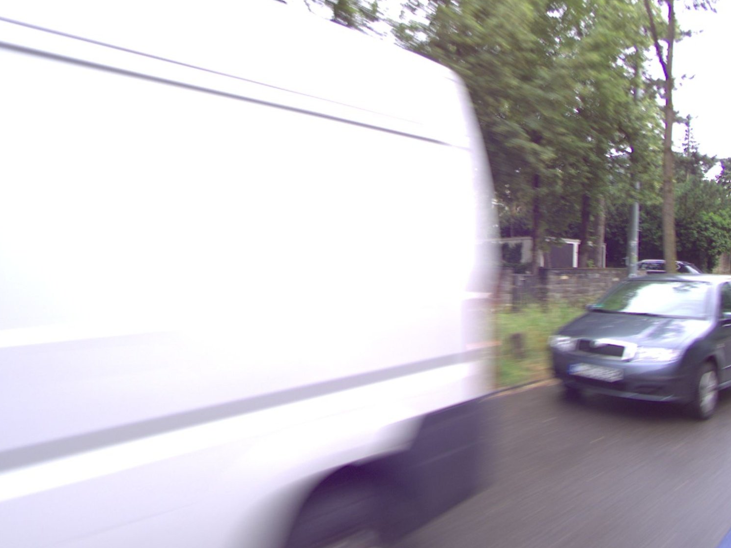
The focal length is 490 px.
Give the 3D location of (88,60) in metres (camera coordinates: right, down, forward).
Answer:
(-0.75, -0.56, 1.32)

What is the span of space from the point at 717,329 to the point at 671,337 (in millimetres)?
723

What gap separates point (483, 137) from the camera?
2.35m

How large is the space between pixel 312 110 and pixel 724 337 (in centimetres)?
564

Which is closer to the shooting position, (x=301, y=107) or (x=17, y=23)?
(x=17, y=23)

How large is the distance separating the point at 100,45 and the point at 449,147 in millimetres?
1358

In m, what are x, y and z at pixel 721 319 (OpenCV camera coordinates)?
(3.82, 0.47, 5.18)

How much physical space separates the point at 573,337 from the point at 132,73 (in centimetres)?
545

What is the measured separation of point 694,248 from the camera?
25426 millimetres

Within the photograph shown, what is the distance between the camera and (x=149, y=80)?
1.34 metres

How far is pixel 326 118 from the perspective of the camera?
63.2 inches

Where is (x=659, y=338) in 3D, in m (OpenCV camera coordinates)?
(2.96, 0.62, 4.88)

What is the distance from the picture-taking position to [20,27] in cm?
121

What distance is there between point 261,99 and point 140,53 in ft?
1.18

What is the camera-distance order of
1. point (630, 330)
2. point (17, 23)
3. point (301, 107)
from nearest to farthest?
point (17, 23) → point (301, 107) → point (630, 330)

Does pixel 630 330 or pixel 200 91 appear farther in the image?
pixel 630 330

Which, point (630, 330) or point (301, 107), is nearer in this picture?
point (301, 107)

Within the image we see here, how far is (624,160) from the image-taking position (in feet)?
50.9

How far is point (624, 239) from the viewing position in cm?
2662

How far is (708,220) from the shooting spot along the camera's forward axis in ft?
78.8

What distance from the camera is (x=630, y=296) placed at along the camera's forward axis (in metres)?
7.02

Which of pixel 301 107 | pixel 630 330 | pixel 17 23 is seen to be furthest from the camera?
pixel 630 330

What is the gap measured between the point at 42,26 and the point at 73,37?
0.07 m
